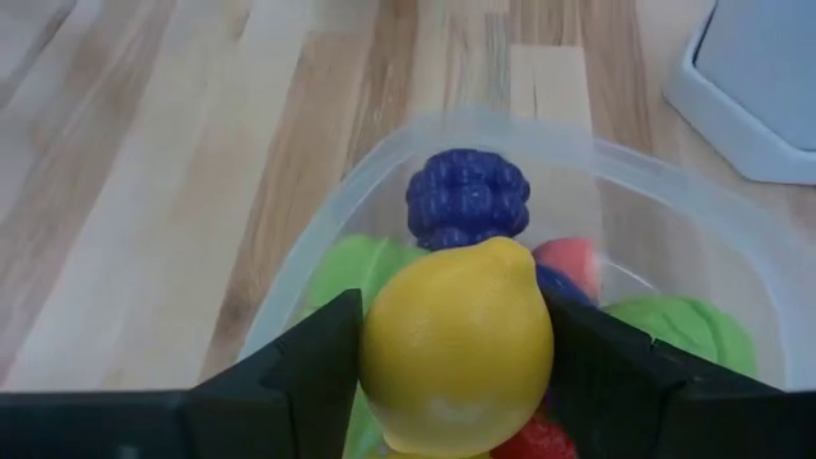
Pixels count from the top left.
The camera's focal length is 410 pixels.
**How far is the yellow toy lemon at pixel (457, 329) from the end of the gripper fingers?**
27 mm

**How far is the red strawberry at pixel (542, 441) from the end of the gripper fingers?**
56 mm

